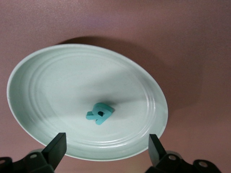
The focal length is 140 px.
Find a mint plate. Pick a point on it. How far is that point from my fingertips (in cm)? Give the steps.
Where the fingertips would meet: pixel (107, 140), depth: about 16.4 cm
Mint plate: pixel (43, 83), depth: about 17.7 cm
Forward = object depth - fingertip depth = 17.7 - 16.4 = 1.3 cm
Right of the fingertips: about -8.3 cm
Down from the fingertips: about -6.8 cm
Straight-line distance = sqrt(forward^2 + right^2 + down^2) = sqrt(1.3^2 + (-8.3)^2 + (-6.8)^2) = 10.8 cm
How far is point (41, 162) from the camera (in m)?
0.10
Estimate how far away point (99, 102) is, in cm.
19.0
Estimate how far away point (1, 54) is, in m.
0.16
